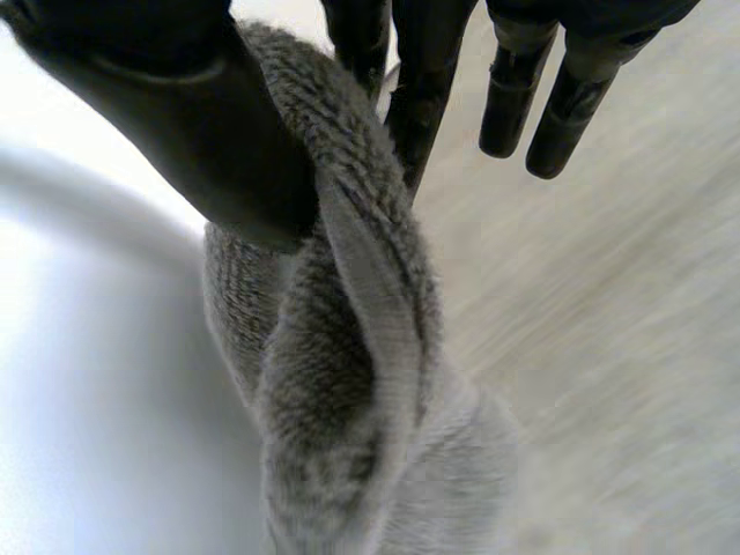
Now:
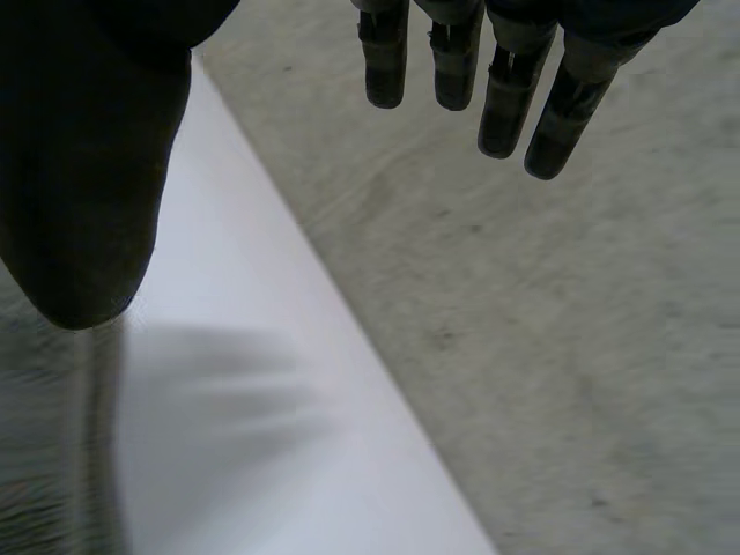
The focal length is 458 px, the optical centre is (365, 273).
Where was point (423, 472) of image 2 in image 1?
out of view
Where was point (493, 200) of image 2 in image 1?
[566, 416]
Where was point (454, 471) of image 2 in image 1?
out of view
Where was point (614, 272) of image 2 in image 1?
[685, 491]
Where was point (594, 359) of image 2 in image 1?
out of view
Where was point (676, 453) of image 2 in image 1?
out of view
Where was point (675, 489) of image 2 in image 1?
out of view
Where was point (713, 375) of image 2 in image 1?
out of view
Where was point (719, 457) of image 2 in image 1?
out of view
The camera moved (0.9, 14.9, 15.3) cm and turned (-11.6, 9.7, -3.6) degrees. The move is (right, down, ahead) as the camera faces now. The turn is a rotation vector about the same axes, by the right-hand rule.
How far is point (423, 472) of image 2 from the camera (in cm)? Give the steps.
In image 1: out of view, so can't triangulate
Depth: about 42.6 cm
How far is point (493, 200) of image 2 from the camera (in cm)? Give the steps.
In image 1: (566, 416)
Lens distortion: small
Corrected for the turn = (566, 416) rotated by (11.6, -9.7, 3.6) degrees = (467, 323)
Shift in y = 323 - 200 = 123 px
Pixels from centre = 323 - 273 = 50 px
Depth = (focal length * move down - pixels from centre * move ahead) / shift = (458 * 14.9 - 50 * 15.3) / 123 = (6824.2 - 765) / 123 = 6059.2 / 123 = 49.3 cm
